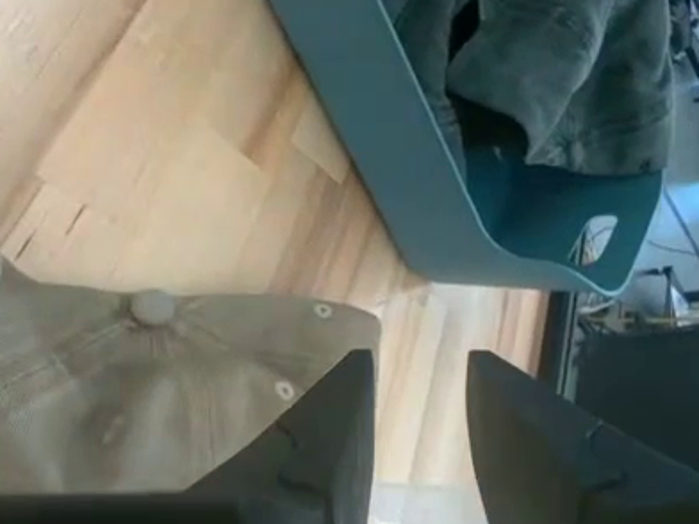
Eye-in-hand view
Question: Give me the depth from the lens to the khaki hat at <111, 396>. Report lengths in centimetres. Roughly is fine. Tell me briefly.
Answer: Roughly 18 cm from the viewpoint.

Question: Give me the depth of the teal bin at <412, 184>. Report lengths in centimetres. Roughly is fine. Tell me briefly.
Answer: Roughly 31 cm from the viewpoint.

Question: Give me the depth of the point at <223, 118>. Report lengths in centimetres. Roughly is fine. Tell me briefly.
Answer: Roughly 28 cm from the viewpoint.

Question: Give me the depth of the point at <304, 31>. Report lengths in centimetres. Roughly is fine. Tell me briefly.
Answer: Roughly 30 cm from the viewpoint.

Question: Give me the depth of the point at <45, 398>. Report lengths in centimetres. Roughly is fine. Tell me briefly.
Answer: Roughly 15 cm from the viewpoint.

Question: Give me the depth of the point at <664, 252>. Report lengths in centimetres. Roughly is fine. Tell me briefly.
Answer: Roughly 311 cm from the viewpoint.

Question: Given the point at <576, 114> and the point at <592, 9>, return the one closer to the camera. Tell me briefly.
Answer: Going with the point at <592, 9>.

